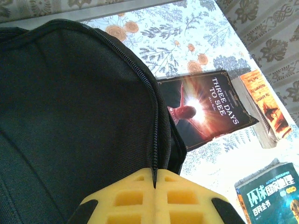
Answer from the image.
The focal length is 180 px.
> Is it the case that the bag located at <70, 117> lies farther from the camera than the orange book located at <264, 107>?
No
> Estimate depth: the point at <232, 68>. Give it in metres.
~0.455 m
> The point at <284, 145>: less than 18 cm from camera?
No
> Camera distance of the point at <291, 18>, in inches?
~18.0 in
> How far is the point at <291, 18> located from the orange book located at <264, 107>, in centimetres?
~25.0 cm
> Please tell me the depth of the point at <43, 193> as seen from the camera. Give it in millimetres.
~183 mm
